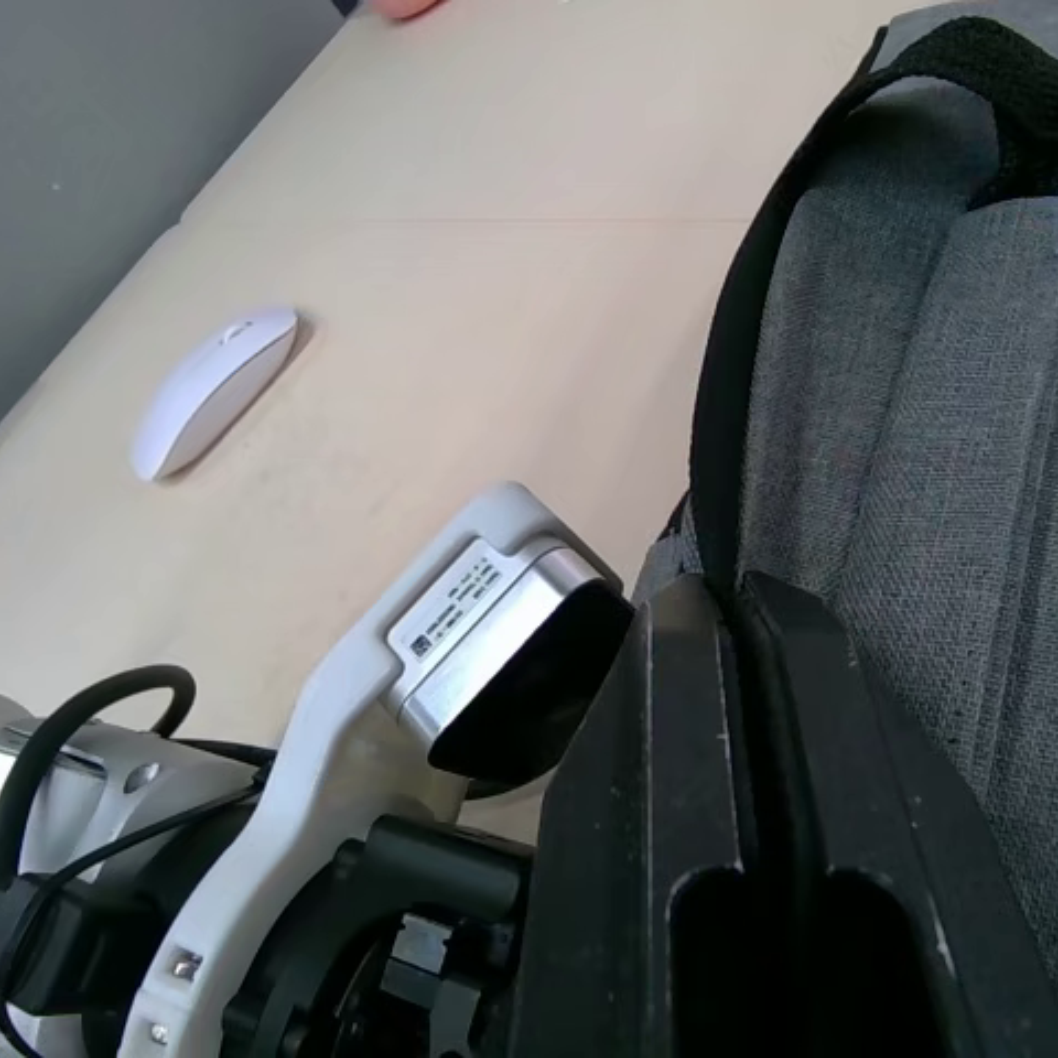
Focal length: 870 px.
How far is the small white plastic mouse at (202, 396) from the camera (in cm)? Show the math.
Physical span ≈ 11.0 cm
Edges: (135, 468), (285, 309)
Span in the image = sqrt((285 - 135)^2 + (468 - 309)^2) = 219 px
Distance from the camera = focal length * physical span / span in the image = 870 * 11.0 / 219 = 43.7 cm
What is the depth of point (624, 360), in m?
0.317
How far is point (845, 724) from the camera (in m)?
0.067
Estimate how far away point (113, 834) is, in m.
0.150
